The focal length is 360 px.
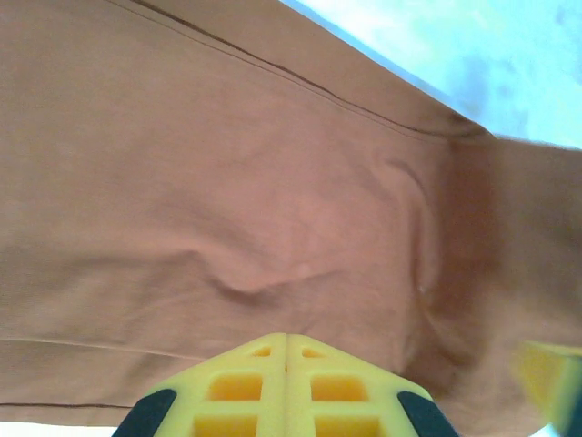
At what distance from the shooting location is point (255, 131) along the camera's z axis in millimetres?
244

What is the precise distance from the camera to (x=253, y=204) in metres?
0.253

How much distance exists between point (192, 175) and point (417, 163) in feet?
0.604

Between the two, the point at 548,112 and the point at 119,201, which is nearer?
the point at 119,201

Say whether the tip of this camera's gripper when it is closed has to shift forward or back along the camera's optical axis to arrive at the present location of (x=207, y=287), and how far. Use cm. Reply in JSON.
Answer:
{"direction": "forward", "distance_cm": 15.0}

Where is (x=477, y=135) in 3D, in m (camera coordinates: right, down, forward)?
(0.167, -0.075, 0.308)

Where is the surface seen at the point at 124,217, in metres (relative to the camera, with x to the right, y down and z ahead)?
(-0.101, -0.003, 0.223)

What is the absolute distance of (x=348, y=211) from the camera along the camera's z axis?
0.280m

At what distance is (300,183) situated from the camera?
0.863 feet

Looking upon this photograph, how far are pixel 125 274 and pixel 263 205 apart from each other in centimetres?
10.2

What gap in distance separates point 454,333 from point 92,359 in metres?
0.261

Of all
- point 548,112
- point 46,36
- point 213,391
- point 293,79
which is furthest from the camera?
point 548,112

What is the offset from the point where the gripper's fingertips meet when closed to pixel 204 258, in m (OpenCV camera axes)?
(-0.056, -0.010, 0.149)

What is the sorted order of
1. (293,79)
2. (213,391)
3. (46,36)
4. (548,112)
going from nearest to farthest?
1. (213,391)
2. (46,36)
3. (293,79)
4. (548,112)

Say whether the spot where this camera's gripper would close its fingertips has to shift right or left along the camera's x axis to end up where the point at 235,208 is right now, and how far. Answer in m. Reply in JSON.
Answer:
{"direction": "left", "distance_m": 0.035}

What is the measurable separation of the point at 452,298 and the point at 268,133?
0.640 feet

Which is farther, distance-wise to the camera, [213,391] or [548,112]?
[548,112]

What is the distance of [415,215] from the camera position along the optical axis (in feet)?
0.985

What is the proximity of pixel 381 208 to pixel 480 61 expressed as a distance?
0.157m

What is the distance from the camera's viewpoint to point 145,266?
23.1cm

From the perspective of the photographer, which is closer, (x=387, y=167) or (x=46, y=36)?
(x=46, y=36)

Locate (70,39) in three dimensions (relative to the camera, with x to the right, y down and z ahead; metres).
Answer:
(-0.118, -0.100, 0.194)

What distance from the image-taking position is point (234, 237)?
25.1 centimetres

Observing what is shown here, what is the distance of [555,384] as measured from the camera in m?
0.152

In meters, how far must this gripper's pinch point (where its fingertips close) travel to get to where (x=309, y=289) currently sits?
0.185

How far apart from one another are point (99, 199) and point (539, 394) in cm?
25.1

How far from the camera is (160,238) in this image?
233 millimetres
